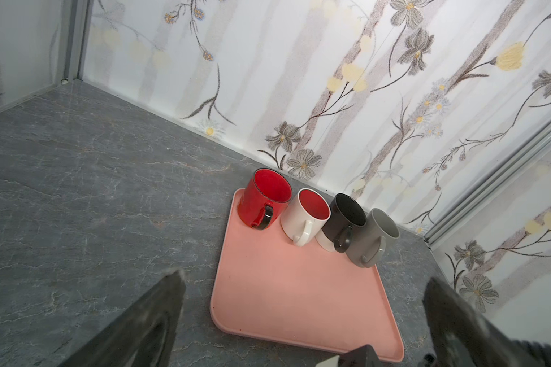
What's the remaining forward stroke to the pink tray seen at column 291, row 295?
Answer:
211 millimeters.
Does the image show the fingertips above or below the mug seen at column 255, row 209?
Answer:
Below.
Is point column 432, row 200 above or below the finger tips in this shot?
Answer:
Above.
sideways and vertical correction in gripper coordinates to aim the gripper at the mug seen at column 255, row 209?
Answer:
85 millimeters to the left, 213 millimeters down.
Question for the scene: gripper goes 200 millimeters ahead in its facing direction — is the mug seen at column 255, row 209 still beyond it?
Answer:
Yep.
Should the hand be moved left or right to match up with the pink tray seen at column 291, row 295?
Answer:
Left.
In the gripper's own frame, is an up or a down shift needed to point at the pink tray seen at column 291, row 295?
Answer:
Down.
